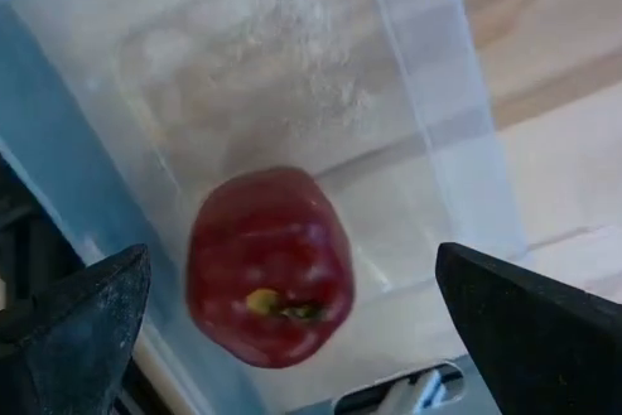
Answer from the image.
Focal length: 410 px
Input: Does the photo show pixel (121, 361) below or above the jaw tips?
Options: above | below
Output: below
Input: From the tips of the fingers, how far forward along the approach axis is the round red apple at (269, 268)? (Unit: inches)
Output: 0.9 inches
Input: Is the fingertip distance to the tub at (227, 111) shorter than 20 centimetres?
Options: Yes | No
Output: Yes
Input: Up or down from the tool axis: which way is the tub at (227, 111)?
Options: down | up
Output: up
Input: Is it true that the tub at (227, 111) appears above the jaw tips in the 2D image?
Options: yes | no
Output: yes
